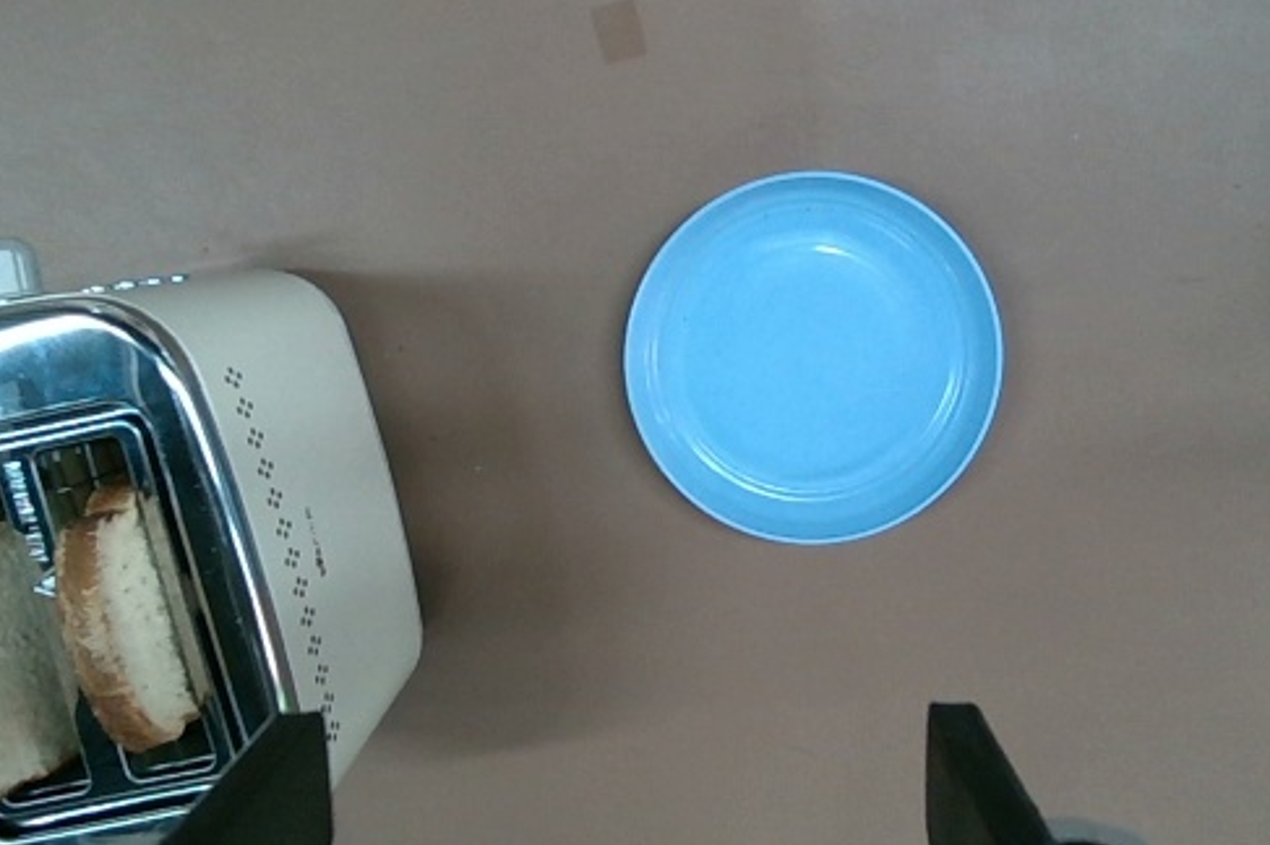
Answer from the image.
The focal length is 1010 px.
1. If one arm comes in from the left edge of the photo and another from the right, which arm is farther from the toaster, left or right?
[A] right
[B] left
[A]
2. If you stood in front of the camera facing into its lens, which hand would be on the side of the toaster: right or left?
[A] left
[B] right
[B]
